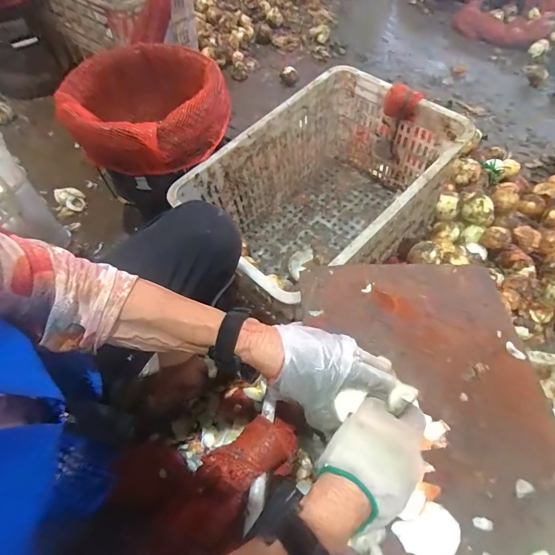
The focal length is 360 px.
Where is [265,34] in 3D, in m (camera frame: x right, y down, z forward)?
(-0.052, -1.083, 1.592)

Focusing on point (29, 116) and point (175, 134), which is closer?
point (175, 134)

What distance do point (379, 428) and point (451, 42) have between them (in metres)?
1.992

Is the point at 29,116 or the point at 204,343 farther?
the point at 29,116

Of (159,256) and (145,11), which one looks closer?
(159,256)

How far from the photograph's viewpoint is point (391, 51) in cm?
164.1

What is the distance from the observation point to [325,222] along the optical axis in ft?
3.091

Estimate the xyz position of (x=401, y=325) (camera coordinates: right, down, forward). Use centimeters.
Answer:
(17.5, 6.7, 50.5)

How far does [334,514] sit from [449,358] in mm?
289

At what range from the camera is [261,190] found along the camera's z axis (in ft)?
2.863

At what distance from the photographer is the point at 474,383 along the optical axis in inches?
18.13

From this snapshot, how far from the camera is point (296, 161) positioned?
3.020 feet

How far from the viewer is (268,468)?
40.8 centimetres

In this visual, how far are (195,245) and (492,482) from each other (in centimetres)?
43.3

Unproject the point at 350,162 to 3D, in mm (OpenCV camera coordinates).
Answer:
(212, -334, 1034)

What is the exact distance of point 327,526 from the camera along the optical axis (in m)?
0.261

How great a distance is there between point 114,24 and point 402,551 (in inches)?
57.76

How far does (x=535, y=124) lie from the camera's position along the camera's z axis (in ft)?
4.328

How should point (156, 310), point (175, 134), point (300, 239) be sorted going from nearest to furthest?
point (156, 310) < point (175, 134) < point (300, 239)

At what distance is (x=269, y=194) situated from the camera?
90.6cm

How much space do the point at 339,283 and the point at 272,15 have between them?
165.0 centimetres

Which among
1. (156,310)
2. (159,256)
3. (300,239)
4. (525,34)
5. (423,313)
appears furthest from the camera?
(525,34)

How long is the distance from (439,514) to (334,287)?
0.295 metres
